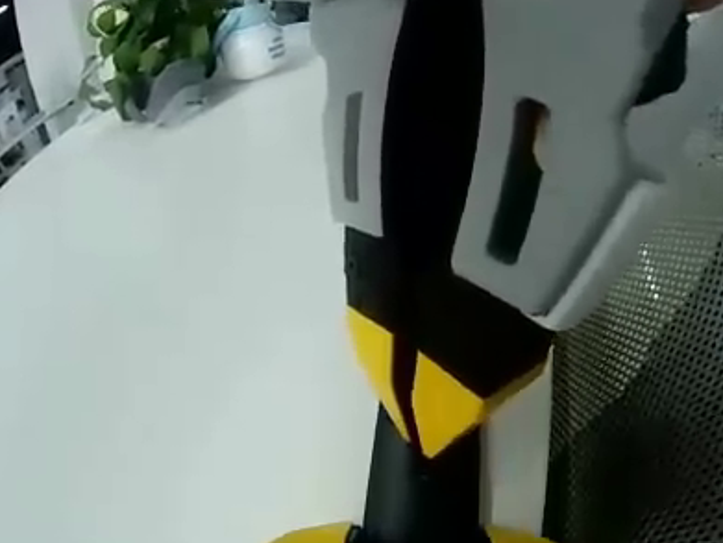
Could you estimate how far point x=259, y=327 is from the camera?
Roughly 19.0 centimetres
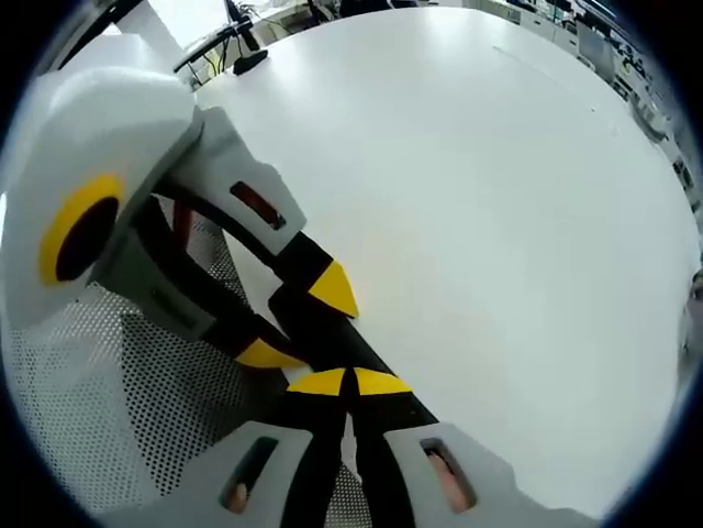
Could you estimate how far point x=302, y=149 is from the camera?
Roughly 20.7 centimetres
